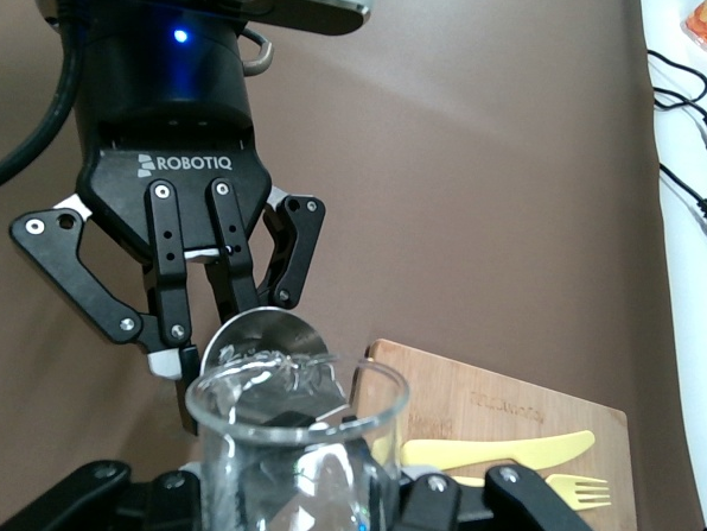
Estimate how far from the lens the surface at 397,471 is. 11.1 cm
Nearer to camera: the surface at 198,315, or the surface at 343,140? The surface at 198,315
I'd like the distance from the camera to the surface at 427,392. 34.5 cm
